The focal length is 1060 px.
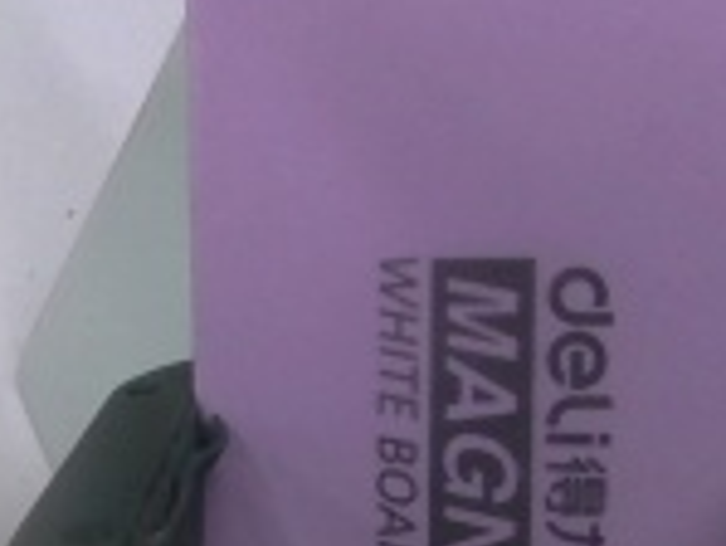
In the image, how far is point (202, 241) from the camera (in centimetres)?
9.1

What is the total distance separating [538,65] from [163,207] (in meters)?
0.111

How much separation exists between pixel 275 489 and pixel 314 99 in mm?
33

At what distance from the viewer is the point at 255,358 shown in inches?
3.51

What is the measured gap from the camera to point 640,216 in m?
0.083

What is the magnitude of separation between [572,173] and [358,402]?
2.5 centimetres

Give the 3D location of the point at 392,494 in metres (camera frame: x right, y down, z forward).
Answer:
(0.002, 0.018, 0.086)

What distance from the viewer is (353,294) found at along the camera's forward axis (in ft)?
0.288

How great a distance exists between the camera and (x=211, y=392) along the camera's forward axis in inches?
3.54

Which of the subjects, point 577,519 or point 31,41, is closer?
point 577,519

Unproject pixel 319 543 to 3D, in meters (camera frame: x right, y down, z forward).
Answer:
(-0.004, 0.023, 0.087)

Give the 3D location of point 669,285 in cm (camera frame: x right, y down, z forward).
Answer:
(2.4, 0.1, 8.3)

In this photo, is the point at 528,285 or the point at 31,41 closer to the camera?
the point at 528,285

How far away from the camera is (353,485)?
0.087 m

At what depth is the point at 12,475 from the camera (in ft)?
0.711

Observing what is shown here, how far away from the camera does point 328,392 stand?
0.088 metres

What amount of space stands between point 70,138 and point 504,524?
221 mm

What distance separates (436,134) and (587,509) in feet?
0.107

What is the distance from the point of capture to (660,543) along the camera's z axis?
82 mm
